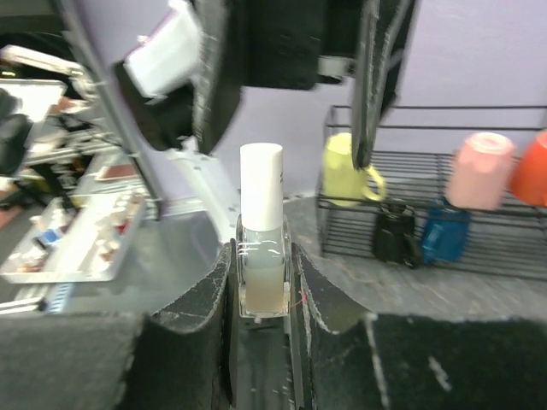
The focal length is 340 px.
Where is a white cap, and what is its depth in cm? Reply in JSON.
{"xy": [261, 158], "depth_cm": 11.4}
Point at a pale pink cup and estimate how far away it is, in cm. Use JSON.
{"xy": [483, 161], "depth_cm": 49.4}
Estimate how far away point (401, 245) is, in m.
0.609
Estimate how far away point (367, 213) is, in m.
0.773
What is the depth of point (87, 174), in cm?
107.5
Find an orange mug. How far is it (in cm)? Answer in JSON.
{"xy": [528, 183], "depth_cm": 52.7}
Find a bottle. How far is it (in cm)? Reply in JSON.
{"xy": [262, 237], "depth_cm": 12.3}
